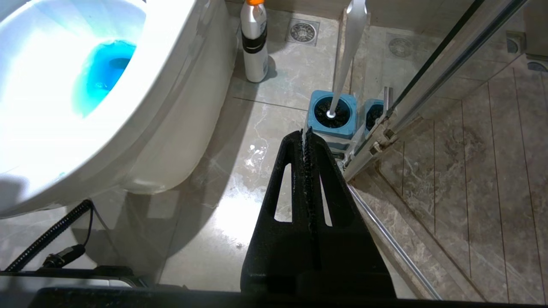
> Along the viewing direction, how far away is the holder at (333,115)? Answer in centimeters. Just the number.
59.6
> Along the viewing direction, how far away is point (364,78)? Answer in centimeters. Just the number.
79.6
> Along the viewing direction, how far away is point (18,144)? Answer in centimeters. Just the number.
42.1
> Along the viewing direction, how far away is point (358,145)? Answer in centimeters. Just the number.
56.2
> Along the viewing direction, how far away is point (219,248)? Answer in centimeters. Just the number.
65.2
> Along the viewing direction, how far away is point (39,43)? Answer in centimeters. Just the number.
48.4
